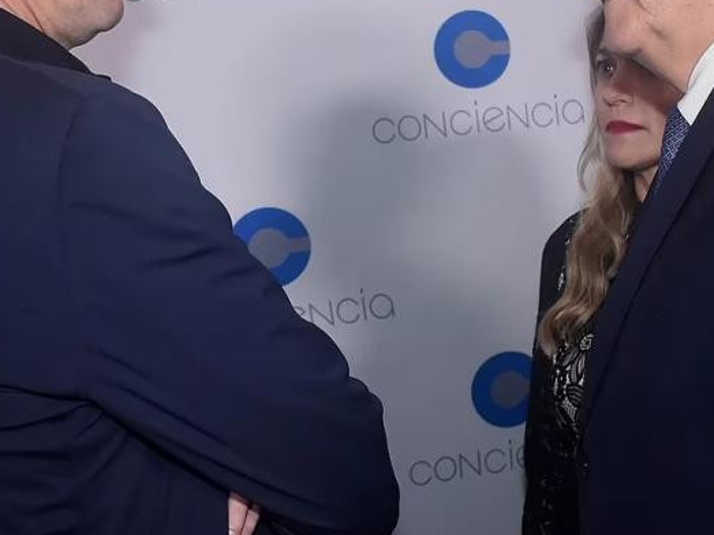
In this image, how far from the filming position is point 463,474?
2.05m

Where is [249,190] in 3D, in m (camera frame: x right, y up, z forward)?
(-0.19, 0.14, 1.92)

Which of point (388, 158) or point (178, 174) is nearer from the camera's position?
point (178, 174)

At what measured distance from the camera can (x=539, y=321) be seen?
175cm

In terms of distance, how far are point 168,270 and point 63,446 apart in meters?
0.20

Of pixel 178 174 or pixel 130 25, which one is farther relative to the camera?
pixel 130 25

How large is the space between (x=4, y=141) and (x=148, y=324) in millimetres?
207

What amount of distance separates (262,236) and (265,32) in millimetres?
372

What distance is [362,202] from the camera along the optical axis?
1.95m

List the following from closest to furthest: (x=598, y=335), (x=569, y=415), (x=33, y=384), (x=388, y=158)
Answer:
1. (x=33, y=384)
2. (x=598, y=335)
3. (x=569, y=415)
4. (x=388, y=158)

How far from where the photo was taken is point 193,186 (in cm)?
100

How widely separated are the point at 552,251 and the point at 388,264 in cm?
32

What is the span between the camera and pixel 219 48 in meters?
1.89

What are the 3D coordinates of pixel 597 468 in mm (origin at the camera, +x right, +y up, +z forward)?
(273, -226, 1210)

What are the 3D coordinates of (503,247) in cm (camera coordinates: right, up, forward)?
(28, 4, 201)

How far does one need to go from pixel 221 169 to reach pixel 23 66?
2.99 ft

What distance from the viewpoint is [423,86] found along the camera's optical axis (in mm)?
1945

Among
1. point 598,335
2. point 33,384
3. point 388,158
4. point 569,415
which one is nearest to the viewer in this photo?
point 33,384

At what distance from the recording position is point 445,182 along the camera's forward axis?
1.98 m

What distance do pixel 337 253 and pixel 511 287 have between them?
0.34 m

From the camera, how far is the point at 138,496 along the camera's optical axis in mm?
1075

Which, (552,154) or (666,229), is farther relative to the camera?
(552,154)

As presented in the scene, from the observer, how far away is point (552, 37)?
1990 millimetres
